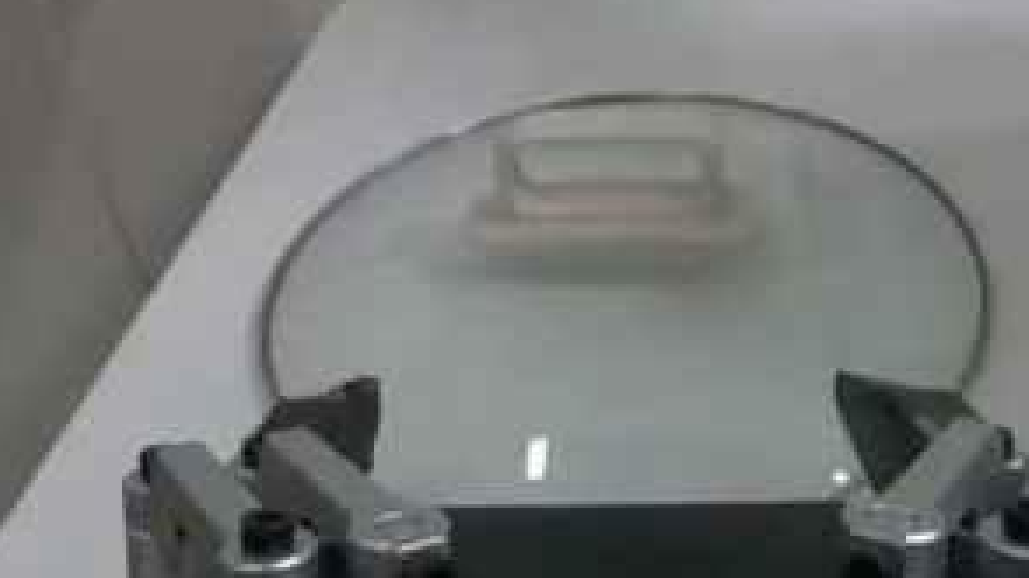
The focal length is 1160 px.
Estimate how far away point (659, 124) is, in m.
0.431
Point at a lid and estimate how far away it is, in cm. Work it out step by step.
Position in the image: (607, 278)
Endpoints: (264, 301), (985, 301)
Span in the image = 985 - 264 = 721 px
Real span ≈ 28.0 cm
Depth = focal length · real span / span in the image = 1160 · 28.0 / 721 = 45.0 cm
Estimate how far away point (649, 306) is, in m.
0.442
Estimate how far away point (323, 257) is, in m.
0.497
